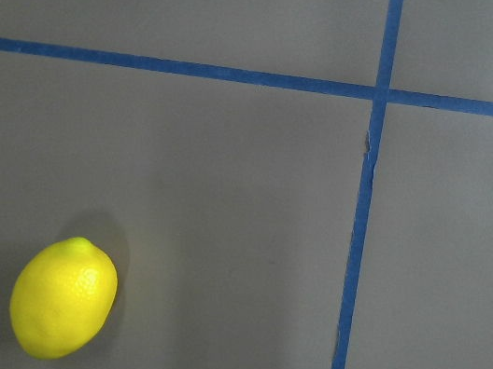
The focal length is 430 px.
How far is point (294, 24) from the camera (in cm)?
32.7
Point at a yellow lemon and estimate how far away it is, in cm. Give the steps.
Pixel: (63, 297)
Edges: (27, 263), (97, 333)
Apparent size = √((97 − 27)² + (333 − 263)²) = 99 px
Actual size ≈ 6.8 cm
Depth = focal length × actual size / apparent size = 430 × 6.8 / 99 = 29.5 cm
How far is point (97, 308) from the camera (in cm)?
30.2
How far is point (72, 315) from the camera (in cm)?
28.9
